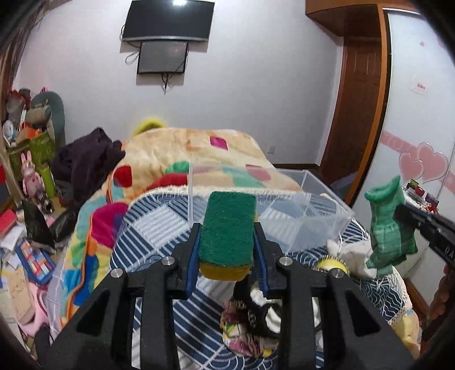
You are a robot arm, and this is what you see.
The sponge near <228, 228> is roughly 3 centimetres across.
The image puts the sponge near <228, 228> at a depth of 11 centimetres.
